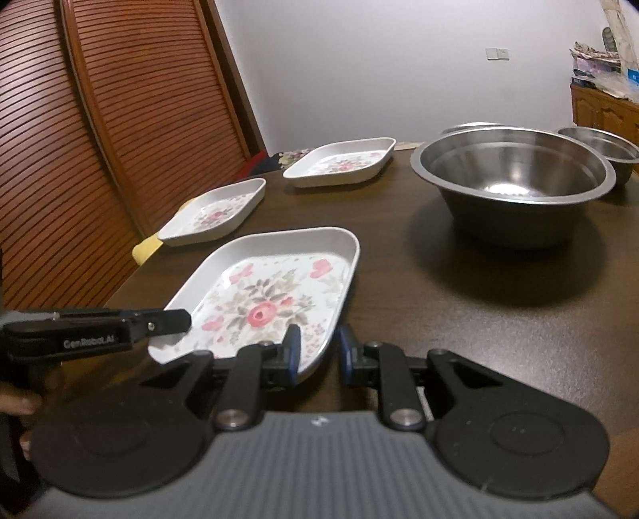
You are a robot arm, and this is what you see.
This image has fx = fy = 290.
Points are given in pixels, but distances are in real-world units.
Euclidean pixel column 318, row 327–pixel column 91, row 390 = 22.1 centimeters
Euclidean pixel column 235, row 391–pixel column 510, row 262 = 20.0 centimeters
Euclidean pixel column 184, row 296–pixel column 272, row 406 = 11.1 centimeters
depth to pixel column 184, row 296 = 20.8 centimeters
